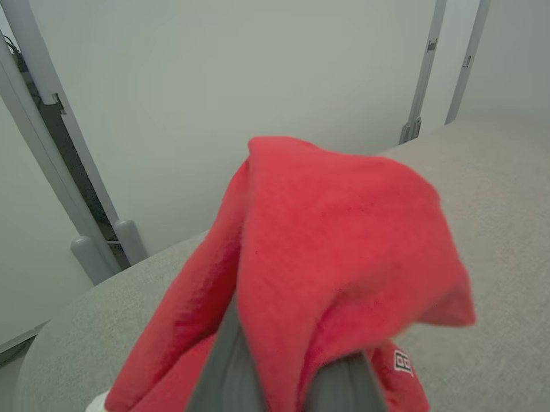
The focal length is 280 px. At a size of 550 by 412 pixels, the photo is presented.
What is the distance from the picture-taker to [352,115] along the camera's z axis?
2.699 feet

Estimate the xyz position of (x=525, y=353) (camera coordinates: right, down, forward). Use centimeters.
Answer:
(20.6, 12.3, 21.2)

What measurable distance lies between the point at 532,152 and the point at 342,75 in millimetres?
457

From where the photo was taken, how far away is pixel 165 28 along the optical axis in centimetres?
45.4

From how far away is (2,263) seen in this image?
0.48 m

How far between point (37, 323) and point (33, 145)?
0.37m

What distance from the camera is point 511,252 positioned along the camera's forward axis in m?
0.30

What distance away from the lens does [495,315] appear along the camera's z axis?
0.789 feet

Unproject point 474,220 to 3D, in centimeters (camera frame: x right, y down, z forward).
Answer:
(25.6, 1.9, 34.3)

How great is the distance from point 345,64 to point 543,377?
28.22 inches

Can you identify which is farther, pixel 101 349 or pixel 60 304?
pixel 60 304

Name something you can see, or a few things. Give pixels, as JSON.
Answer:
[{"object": "clothing", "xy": [337, 241]}]

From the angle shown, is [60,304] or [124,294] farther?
[60,304]

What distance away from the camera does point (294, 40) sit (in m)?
0.59

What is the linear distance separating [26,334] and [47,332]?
391 mm

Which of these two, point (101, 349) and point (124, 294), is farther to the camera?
point (124, 294)

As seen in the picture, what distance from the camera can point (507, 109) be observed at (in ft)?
2.49

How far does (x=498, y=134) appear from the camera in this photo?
1.925 ft
